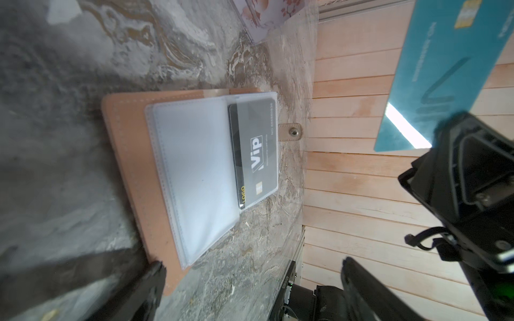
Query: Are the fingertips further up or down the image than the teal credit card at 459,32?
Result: down
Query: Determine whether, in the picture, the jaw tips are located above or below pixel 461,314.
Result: above
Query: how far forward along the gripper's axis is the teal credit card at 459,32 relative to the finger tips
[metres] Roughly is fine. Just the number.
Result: 0.05
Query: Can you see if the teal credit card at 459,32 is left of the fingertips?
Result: no
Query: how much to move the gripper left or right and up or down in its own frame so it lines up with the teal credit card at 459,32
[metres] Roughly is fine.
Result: right by 0.11 / up by 0.10
